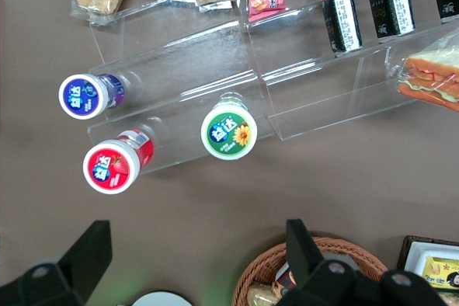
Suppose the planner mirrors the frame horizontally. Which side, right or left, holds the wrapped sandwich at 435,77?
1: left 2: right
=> 1
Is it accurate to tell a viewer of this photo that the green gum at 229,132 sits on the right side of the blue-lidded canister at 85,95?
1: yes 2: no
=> 1
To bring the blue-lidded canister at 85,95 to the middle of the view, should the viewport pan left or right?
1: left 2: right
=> 1
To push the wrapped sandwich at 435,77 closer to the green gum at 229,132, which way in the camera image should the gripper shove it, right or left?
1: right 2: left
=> 2
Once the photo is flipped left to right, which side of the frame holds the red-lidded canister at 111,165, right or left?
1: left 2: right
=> 2
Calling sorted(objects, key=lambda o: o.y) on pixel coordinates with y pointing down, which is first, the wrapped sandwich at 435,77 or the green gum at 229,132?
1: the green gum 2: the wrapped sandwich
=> 2
